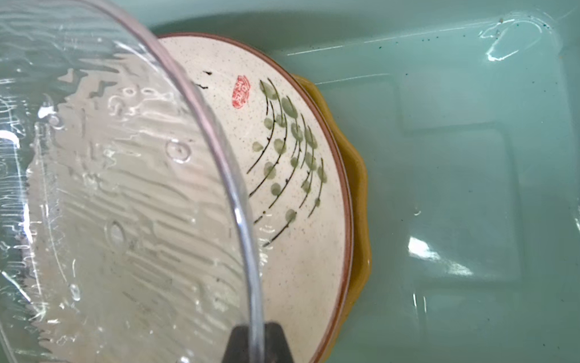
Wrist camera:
**Question:** Estimate the distance from the camera to the surface at (331, 201). Roughly is fine. Answer in a sentence.
**Answer:** In this image, the depth of the surface at (331, 201) is roughly 0.17m.

**Question:** Estimate the distance from the camera to the surface at (395, 255). Roughly is fine. Answer in a sentence.
**Answer:** In this image, the depth of the surface at (395, 255) is roughly 0.24m.

**Question:** Estimate the distance from the camera to the surface at (396, 118). Roughly is fine. Answer in a sentence.
**Answer:** In this image, the depth of the surface at (396, 118) is roughly 0.24m.

**Question:** Estimate the distance from the camera to the surface at (296, 237). Roughly is fine. Answer in a sentence.
**Answer:** In this image, the depth of the surface at (296, 237) is roughly 0.19m.

**Question:** Estimate the distance from the camera to the surface at (32, 84). Roughly is fine. Answer in a sentence.
**Answer:** In this image, the depth of the surface at (32, 84) is roughly 0.13m.

**Question:** Estimate the distance from the camera to the surface at (186, 26). Roughly is fine. Answer in a sentence.
**Answer:** In this image, the depth of the surface at (186, 26) is roughly 0.20m.

**Question:** Where along the depth axis is the surface at (361, 122), counting from the camera? Roughly is fine. Answer in a sentence.
**Answer:** Seen from the camera, the surface at (361, 122) lies at a depth of 0.24m.

**Question:** Distance, the surface at (396, 118) to the surface at (331, 201)? Roughly is fine. Answer in a sentence.
**Answer:** Going straight from the surface at (396, 118) to the surface at (331, 201) covers 0.10m.

